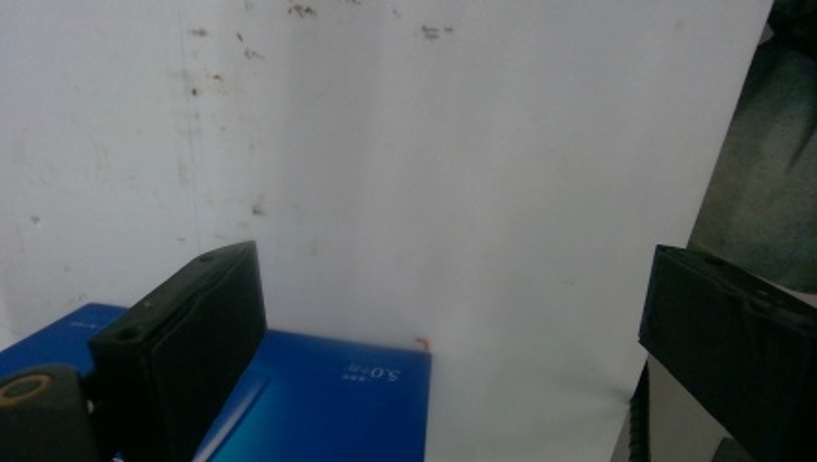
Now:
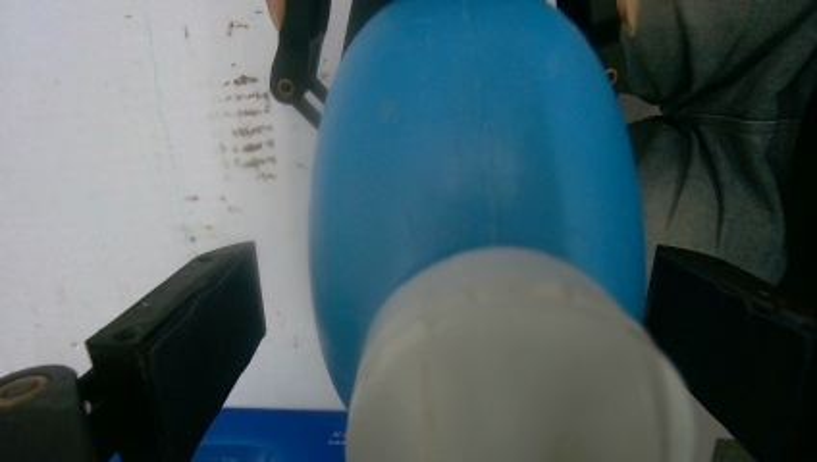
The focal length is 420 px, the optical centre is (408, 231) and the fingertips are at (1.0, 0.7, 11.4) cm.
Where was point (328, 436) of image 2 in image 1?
[342, 368]
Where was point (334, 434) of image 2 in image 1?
[350, 367]
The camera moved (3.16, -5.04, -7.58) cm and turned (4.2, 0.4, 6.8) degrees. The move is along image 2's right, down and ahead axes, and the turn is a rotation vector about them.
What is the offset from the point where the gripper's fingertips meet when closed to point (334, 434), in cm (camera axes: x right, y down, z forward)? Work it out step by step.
Match in image 1: (350, 367)
Lens distortion: small
Without the rotation = (350, 367) rotated by (-4.2, -0.4, -6.8) degrees = (364, 408)
Parallax in x = 364 - 334 = 30 px
Pixels from centre = 364 - 408 = -44 px
Depth = (focal length * move right - pixels from centre * move ahead) / parallax = (420 * 3.16 - (-44) * (-7.58)) / 30 = (1327.2 - 333.52) / 30 = 993.68 / 30 = 33.1 cm
Right of the camera = (x - centre x) * depth / focal length = (334 - 408) * 33.1 / 420 = -5.8 cm
Down from the camera = (y - centre y) * depth / focal length = (434 - 231) * 33.1 / 420 = 16.0 cm
From the fingertips = (right, down, depth) - fingertips = (-5.8, 16.0, 33.1) - (1.0, 0.7, 11.4) = (-6.8, 15.3, 21.7) cm
Between the fingers? no
